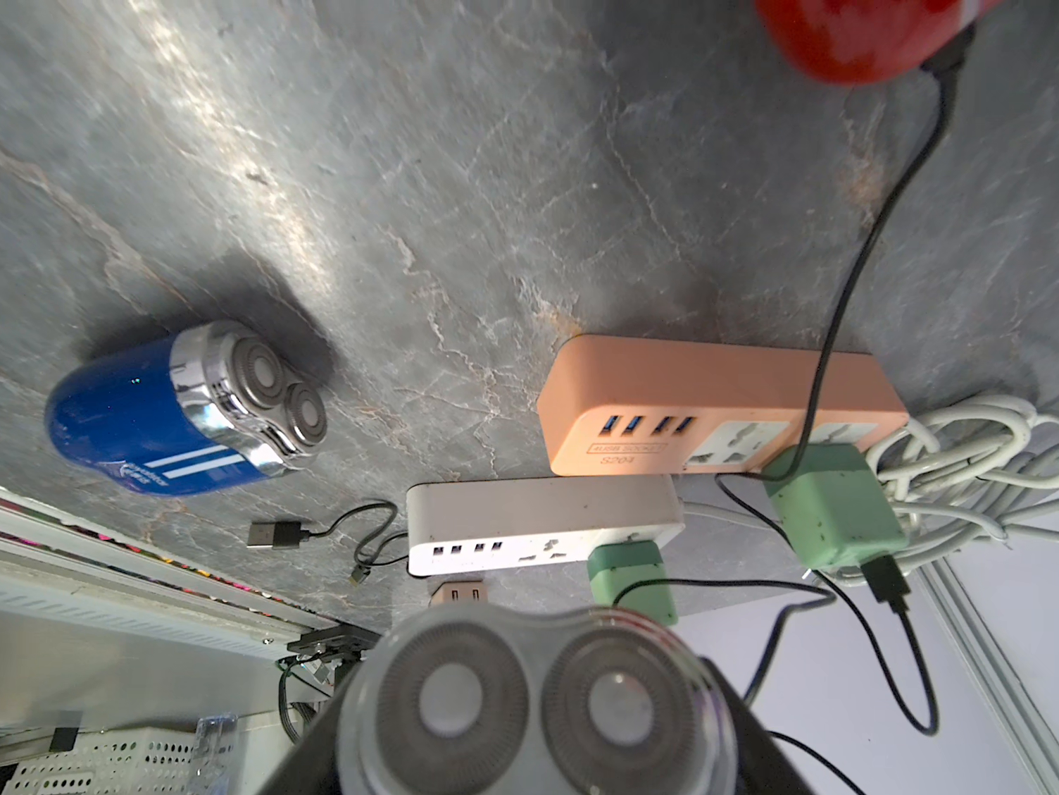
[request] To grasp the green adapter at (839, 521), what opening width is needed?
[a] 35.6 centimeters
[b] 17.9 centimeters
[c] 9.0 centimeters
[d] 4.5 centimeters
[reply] [d]
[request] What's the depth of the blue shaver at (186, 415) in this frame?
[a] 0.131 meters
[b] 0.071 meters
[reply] [a]
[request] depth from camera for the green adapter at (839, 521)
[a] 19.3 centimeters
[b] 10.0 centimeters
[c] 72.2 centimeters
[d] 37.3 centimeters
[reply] [a]
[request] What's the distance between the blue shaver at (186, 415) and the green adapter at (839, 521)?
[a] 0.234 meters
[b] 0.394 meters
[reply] [a]
